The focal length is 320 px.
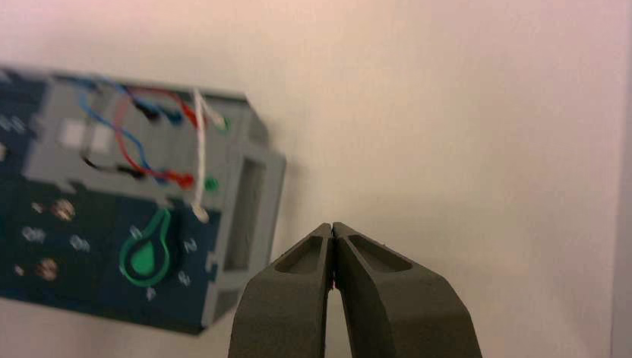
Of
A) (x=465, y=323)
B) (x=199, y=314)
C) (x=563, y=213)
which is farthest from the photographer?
(x=563, y=213)

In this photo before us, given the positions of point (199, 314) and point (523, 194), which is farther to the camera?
point (523, 194)

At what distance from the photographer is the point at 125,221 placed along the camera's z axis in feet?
0.971

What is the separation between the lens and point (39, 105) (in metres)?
0.320

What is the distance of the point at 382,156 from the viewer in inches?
14.80

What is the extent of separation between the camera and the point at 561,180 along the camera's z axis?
1.180 ft

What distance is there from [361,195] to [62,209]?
299 millimetres

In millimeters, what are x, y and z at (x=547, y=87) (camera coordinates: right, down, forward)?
(273, -109, 378)

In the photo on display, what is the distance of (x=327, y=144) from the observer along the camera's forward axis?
0.382m

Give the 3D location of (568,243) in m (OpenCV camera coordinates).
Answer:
(0.274, 0.070, 0.349)

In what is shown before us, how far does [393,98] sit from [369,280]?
13.23 inches

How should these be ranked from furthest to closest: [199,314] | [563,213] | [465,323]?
[563,213], [199,314], [465,323]

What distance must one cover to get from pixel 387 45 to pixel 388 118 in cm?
9.5

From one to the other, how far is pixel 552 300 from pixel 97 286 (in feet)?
1.483

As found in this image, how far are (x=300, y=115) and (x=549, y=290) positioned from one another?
33.5cm

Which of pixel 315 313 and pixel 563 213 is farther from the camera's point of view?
pixel 563 213

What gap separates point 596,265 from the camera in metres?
0.344

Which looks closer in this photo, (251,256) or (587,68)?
(251,256)

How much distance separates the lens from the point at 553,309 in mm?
340

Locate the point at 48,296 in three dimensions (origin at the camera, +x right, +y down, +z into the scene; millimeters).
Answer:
(-244, 107, 291)

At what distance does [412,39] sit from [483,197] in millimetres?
208

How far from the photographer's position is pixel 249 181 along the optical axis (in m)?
0.298

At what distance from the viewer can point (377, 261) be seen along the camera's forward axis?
0.097 metres
